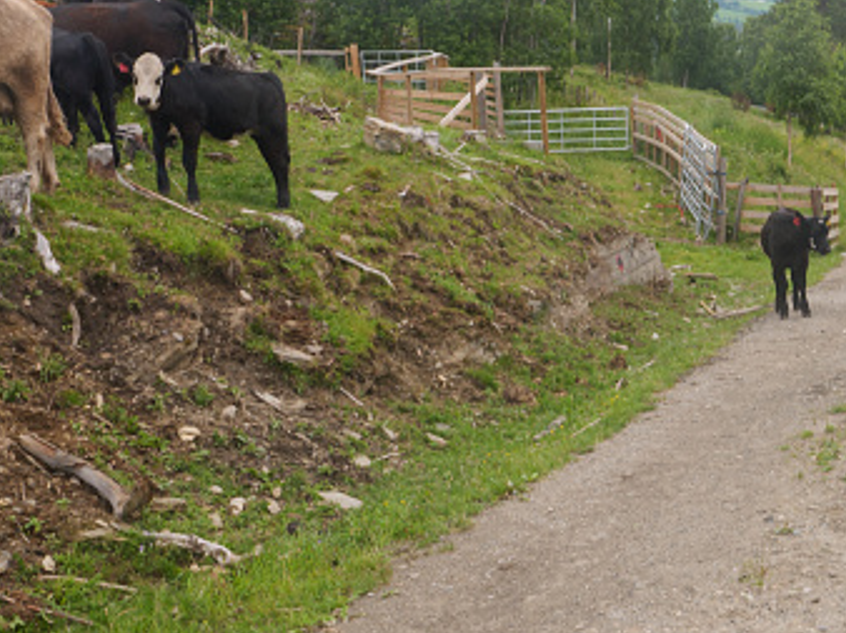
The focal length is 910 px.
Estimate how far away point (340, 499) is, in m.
7.07
